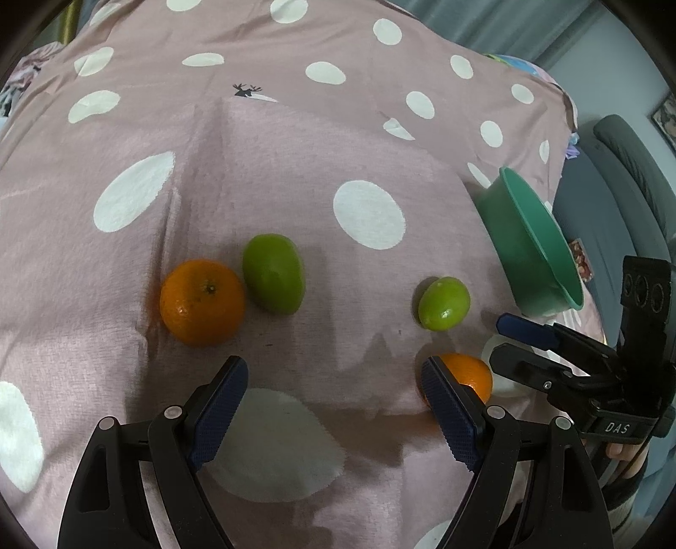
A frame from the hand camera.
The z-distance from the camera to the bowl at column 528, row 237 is 19.6 cm.
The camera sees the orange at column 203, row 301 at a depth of 10.1 cm.
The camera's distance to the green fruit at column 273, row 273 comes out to 13.0 cm.
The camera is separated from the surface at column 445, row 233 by 23.5 cm.
